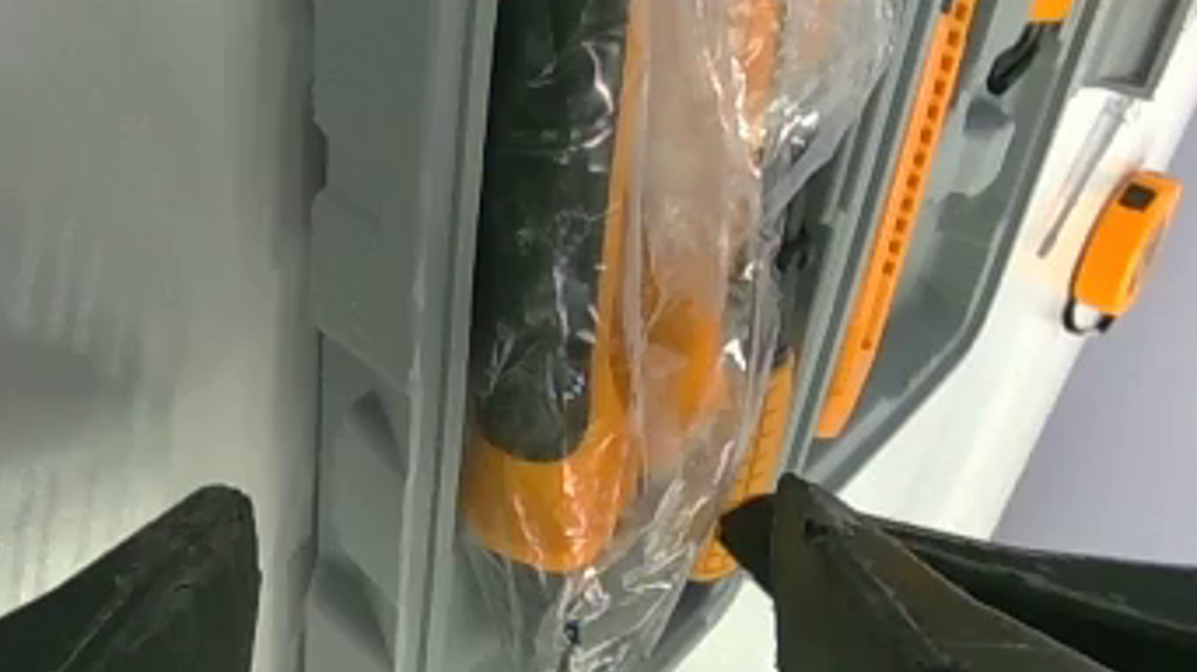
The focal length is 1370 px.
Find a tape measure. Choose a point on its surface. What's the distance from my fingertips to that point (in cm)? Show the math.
Where the fingertips would meet: pixel (509, 518), depth ≈ 14.9 cm
Tape measure: pixel (1132, 225), depth ≈ 59.8 cm
Ahead = object depth − fingertip depth = 59.8 − 14.9 = 44.9 cm
Right of the fingertips ≈ 27.6 cm
Down from the fingertips ≈ -7.0 cm
Straight-line distance = √(ahead² + right² + down²) = √(44.9² + 27.6² + (-7.0)²) = 53.2 cm
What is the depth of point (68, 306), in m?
0.134
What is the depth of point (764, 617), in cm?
42.1
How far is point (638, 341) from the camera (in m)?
0.171
